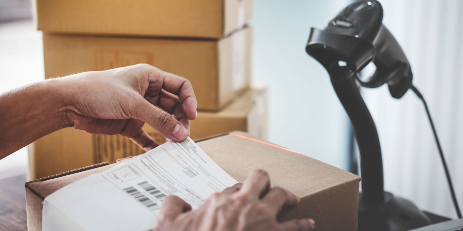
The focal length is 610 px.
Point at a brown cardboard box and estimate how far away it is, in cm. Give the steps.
Pixel: (121, 147)
Edges: (30, 161), (266, 110)
Size in the image = sqrt((266 - 30)^2 + (161 - 110)^2) = 241 px
Actual size ≈ 38.0 cm
Distance from the camera = focal length * actual size / size in the image = 610 * 38.0 / 241 = 96.2 cm
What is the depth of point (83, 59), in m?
0.942
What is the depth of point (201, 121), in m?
0.932
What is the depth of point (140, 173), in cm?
63.2
